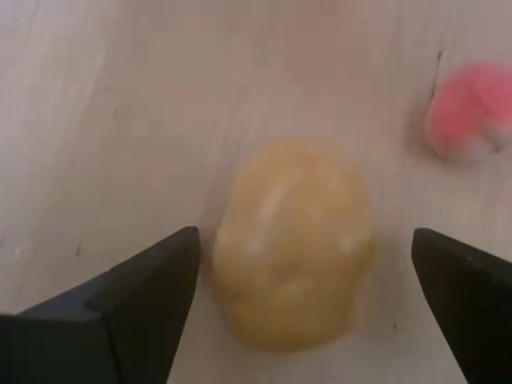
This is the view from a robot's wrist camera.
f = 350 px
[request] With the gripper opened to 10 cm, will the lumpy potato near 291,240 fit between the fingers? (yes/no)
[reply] Yes.
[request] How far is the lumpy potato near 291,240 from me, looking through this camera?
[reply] ~103 mm.
